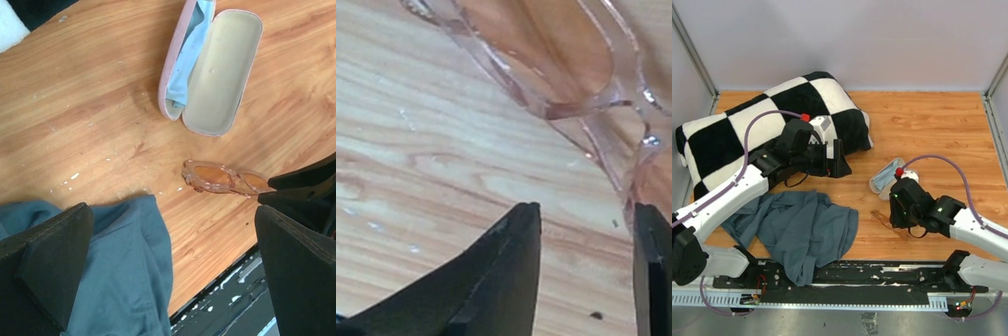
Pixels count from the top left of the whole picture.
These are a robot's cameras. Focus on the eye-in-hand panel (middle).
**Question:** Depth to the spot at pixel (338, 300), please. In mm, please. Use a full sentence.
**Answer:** Looking through the camera, the spot at pixel (338, 300) is about 266 millimetres away.

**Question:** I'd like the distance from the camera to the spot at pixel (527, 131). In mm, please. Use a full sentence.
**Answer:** Along the camera's viewing axis, the spot at pixel (527, 131) is 214 millimetres out.

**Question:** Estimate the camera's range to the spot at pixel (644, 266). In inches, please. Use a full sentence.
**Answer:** The camera sees the spot at pixel (644, 266) at a depth of 4.2 inches.

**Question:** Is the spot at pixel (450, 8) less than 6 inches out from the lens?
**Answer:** no

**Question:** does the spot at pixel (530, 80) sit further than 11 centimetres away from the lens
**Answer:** yes

